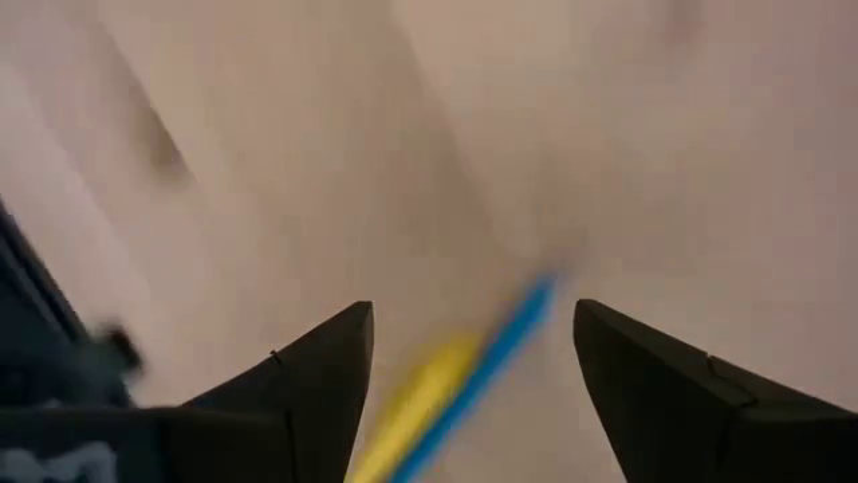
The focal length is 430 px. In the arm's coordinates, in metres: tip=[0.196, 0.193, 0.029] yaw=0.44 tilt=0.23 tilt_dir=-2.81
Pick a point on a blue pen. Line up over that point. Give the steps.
Blue pen: pixel (531, 310)
Going straight down, the gripper lands at: (488, 263)
Offset right in the image ~ 0.015 m
Offset up in the image ~ -0.015 m
Image right, in the arm's axes = (cos(yaw), sin(yaw)) = (cos(0.44), sin(0.44)) = (0.905, 0.426)
Image up, in the arm's axes = (-sin(yaw), cos(yaw)) = (-0.426, 0.905)
Move = offset right * image right + offset up * image up = 0.015 * (0.905, 0.426) + (-0.015) * (-0.426, 0.905) = (0.020, -0.007) m
New position = tip + move = (0.196, 0.193) + (0.020, -0.007) = (0.216, 0.186) m
Distance to move = sqrt(0.020**2 + (-0.007)**2) = 0.021 m
Lined up to begin with (within 0.02 m)? 0.021 >= 0.02, so no
